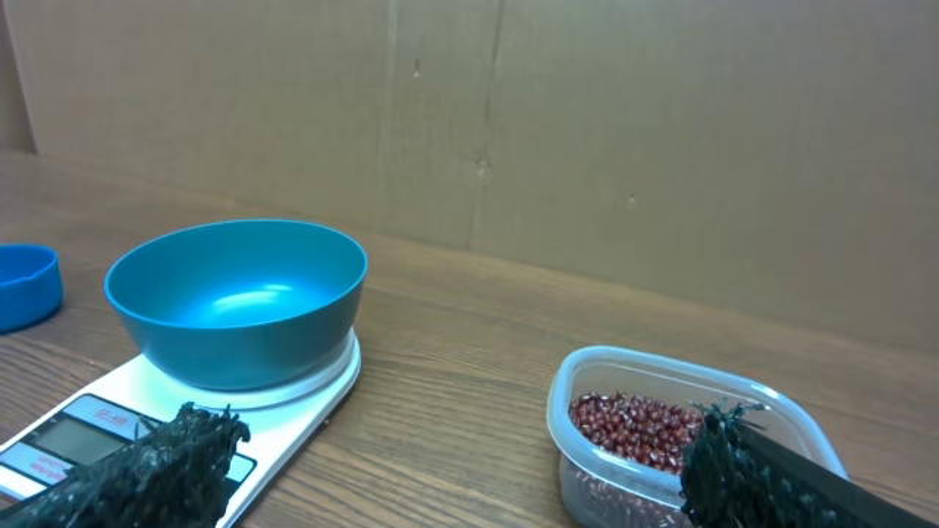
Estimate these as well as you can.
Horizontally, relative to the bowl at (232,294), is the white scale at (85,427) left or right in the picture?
left
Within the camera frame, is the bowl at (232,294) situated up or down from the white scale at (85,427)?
up
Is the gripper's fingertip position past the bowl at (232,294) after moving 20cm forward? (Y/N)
N
